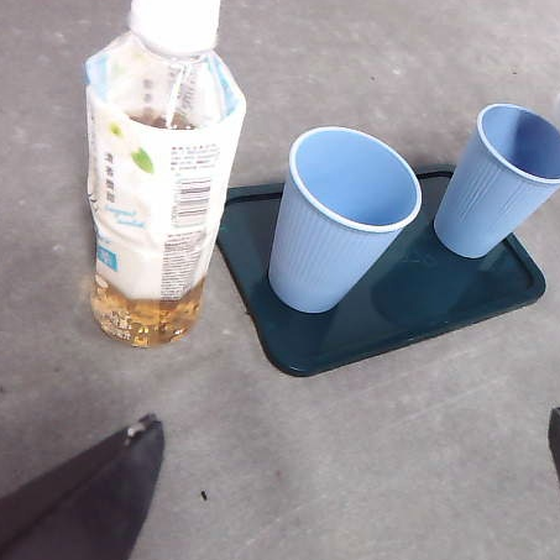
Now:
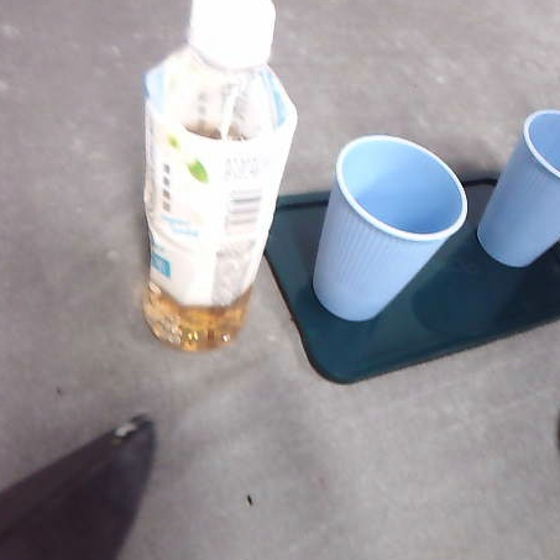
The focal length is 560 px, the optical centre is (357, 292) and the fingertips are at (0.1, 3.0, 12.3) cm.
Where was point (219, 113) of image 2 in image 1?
[165, 101]
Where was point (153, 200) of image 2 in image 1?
[96, 190]
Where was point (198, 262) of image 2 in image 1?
[146, 254]
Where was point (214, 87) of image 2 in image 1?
[159, 74]
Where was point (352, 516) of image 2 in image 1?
[310, 507]
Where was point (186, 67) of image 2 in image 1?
[128, 53]
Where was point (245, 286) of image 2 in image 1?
[196, 278]
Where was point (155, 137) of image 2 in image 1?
[97, 126]
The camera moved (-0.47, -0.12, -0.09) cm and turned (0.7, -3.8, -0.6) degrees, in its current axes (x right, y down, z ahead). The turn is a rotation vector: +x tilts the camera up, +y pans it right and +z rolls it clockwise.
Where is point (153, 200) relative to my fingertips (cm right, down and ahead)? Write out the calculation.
Same point in image 1: (96, 190)
Lens distortion: small, but the shift is too small to rely on once the turn is undone
Estimated depth: about 26.4 cm
Right of the camera = (x - centre x) * depth / focal length = (153 - 357) * 26.4 / 560 = -9.6 cm
Down from the camera = (y - centre y) * depth / focal length = (200 - 292) * 26.4 / 560 = -4.3 cm
From the fingertips = (right, down, depth) - fingertips = (-9.6, -4.3, 26.4) - (0.1, 3.0, 12.3) = (-9.7, -7.3, 14.1) cm
Is that point where the fingertips would close? no
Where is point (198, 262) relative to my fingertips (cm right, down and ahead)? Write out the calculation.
Same point in image 1: (146, 254)
Lens distortion: small
Without the rotation = (146, 254) rotated by (-0.7, 3.8, 0.6) degrees = (188, 260)
Shift in x = 188 - 198 = -10 px
Pixels from centre = 188 - 357 = -169 px
Depth = (focal length * move right - pixels from centre * move ahead) / shift = (560 * (-0.47) - (-169) * (-0.09)) / (-10) = (-263.2 - 15.21) / (-10) = -278.41 / (-10) = 27.8 cm
Right of the camera = (x - centre x) * depth / focal length = (198 - 357) * 27.8 / 560 = -7.9 cm
Down from the camera = (y - centre y) * depth / focal length = (262 - 292) * 27.8 / 560 = -1.5 cm
From the fingertips = (right, down, depth) - fingertips = (-7.9, -1.5, 27.8) - (0.1, 3.0, 12.3) = (-8.0, -4.5, 15.5) cm
Is that point where the fingertips would close? no
